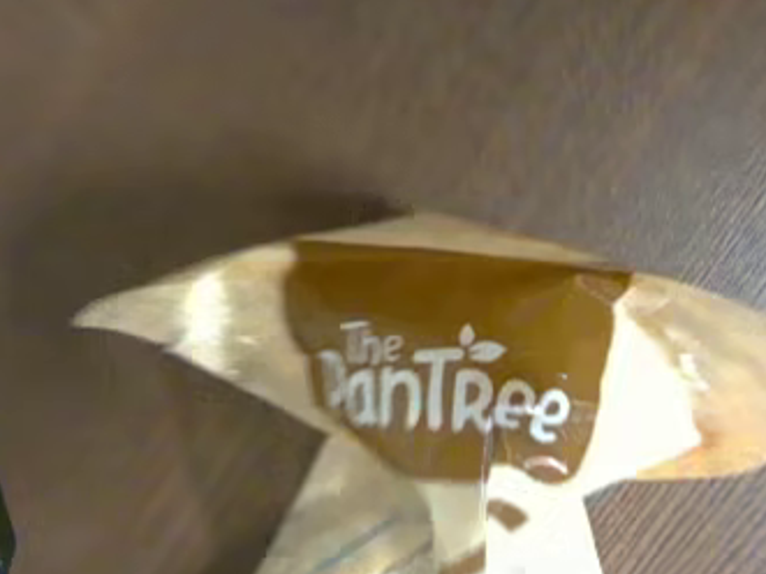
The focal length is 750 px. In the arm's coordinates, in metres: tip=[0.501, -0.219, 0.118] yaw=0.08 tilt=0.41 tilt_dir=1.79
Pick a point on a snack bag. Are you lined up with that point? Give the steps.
Snack bag: at (514, 373)
Going straight down, the gripper lands at: (423, 406)
Gap right in the image ≈ 0.018 m
Gap up in the image ≈ 0.007 m
Image right, in the arm's axes = (cos(yaw), sin(yaw)) = (cos(0.08), sin(0.08)) = (0.997, 0.080)
Image up, in the arm's axes = (-sin(yaw), cos(yaw)) = (-0.080, 0.997)
Move = gap right · image right + gap up · image up = 0.018 · (0.997, 0.080) + 0.007 · (-0.080, 0.997) = (0.017, 0.008) m
Goal = tip + move = (0.501, -0.219) + (0.017, 0.008) = (0.518, -0.211) m
Distance to move = √(0.017² + 0.008²) = 0.019 m
Lined up (within 0.02 m)? 0.019 < 0.02, so yes
